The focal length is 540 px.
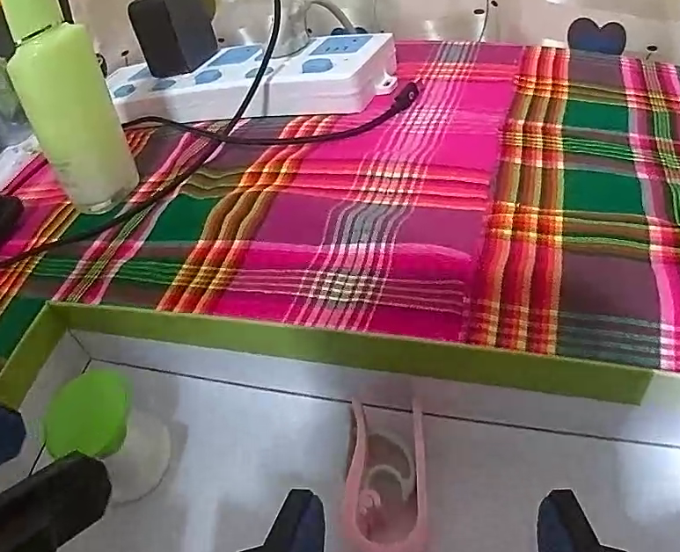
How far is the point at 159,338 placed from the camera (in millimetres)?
177

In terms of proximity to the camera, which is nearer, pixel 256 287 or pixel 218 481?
pixel 218 481

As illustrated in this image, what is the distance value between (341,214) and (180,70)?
0.683ft

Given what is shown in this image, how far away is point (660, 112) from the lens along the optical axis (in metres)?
0.26

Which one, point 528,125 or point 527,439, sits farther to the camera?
point 528,125

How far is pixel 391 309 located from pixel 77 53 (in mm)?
213

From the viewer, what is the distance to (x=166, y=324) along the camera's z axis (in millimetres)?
169

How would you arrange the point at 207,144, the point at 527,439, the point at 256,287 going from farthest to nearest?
the point at 207,144, the point at 256,287, the point at 527,439

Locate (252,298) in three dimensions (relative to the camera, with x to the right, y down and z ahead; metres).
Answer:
(-0.035, 0.008, 0.212)

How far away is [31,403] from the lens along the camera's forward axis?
0.18m

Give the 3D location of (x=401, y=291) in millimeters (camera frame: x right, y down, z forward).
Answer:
(22, 6, 197)

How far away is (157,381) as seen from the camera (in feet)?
0.62

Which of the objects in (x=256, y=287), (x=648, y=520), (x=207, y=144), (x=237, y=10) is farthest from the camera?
(x=237, y=10)

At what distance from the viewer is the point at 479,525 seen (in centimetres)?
12.8

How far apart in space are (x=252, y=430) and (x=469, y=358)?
0.07 metres

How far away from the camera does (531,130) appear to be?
26.6 cm

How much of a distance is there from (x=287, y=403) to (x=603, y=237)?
5.39 inches

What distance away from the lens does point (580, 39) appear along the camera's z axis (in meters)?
0.34

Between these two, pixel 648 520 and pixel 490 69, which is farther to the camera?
pixel 490 69

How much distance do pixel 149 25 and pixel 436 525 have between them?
356mm

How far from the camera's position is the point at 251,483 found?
0.502ft

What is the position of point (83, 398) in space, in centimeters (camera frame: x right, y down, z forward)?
(-8.1, 3.4, 15.3)

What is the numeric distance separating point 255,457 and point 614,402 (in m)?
0.11
